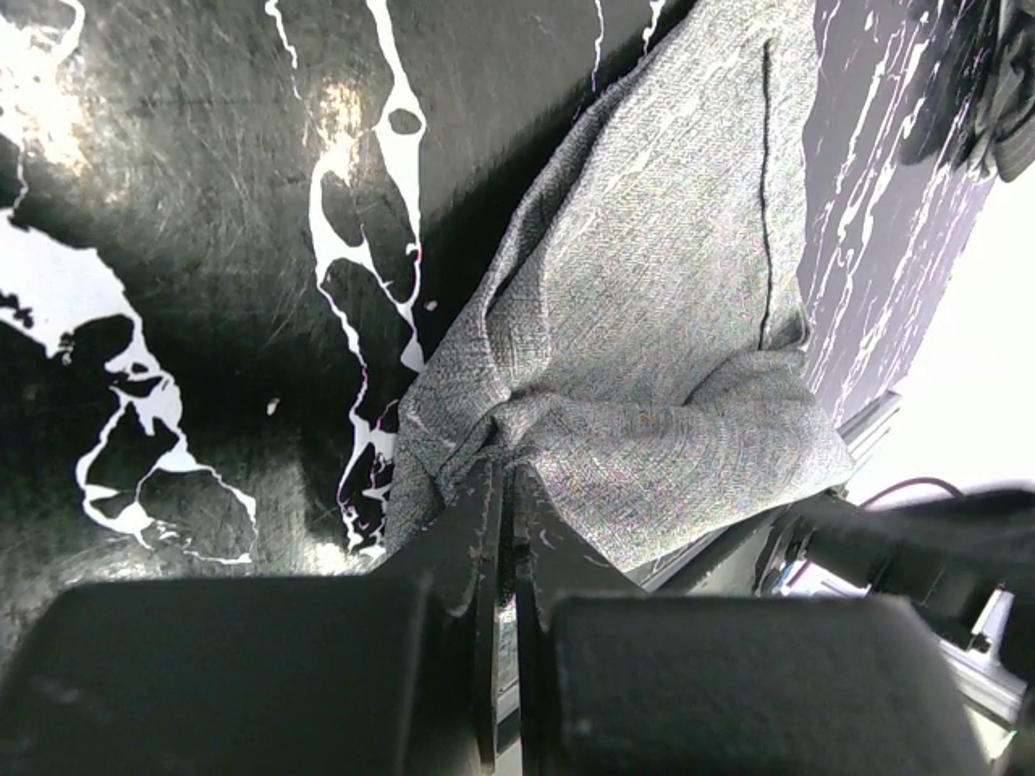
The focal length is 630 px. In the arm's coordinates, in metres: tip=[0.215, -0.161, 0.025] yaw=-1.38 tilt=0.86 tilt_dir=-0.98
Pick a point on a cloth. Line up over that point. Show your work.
Cloth: at (623, 356)
Going straight down, the gripper lands at: (511, 475)
Offset right in the picture: about 0.067 m
Offset up in the picture: about -0.001 m
Picture right, in the arm's axes = (cos(yaw), sin(yaw)) = (cos(-1.38), sin(-1.38)) = (0.190, -0.982)
Picture up, in the arm's axes = (-sin(yaw), cos(yaw)) = (0.982, 0.190)
Move = offset right * picture right + offset up * picture up = 0.067 * (0.190, -0.982) + (-0.001) * (0.982, 0.190) = (0.012, -0.066) m
Target = tip + move = (0.215, -0.161) + (0.012, -0.066) = (0.227, -0.227) m
Distance to move = sqrt(0.012^2 + (-0.066)^2) = 0.067 m
Lined up before moving (within 0.02 m)? 0.067 >= 0.02, so no
